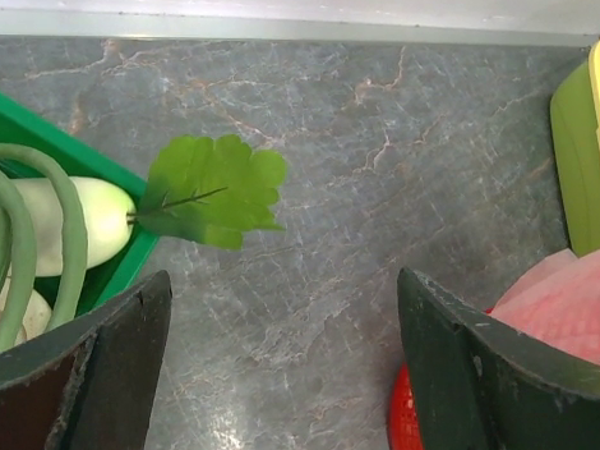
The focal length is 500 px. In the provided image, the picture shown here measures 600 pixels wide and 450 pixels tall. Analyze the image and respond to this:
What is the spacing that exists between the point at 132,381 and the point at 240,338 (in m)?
0.27

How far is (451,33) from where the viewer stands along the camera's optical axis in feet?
1.93

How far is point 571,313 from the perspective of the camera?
257 millimetres

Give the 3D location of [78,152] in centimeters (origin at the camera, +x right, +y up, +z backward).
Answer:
(-13.0, 4.2, -29.1)

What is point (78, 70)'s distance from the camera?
0.37m

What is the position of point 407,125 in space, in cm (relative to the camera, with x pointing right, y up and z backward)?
(10.9, 10.1, -50.9)

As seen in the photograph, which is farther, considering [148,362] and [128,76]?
[128,76]

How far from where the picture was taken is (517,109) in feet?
1.97

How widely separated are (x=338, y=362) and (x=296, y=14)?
32.4 centimetres

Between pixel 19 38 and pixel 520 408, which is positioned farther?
pixel 19 38

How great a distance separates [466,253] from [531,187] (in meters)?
0.14

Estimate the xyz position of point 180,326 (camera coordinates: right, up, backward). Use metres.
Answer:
(-0.085, -0.072, -0.355)

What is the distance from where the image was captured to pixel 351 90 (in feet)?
1.60

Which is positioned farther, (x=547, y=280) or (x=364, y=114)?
(x=364, y=114)

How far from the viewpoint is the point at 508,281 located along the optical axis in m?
0.52

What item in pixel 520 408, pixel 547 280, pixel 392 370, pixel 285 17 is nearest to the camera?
pixel 520 408

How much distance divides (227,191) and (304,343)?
0.17 meters

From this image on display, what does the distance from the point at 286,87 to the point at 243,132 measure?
0.220 ft

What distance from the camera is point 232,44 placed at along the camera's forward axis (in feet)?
1.44

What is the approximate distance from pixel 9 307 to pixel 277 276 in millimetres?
210

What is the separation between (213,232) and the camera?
0.29 m

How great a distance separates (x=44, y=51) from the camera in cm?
36.0

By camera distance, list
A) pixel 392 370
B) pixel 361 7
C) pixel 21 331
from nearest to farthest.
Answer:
pixel 21 331
pixel 392 370
pixel 361 7
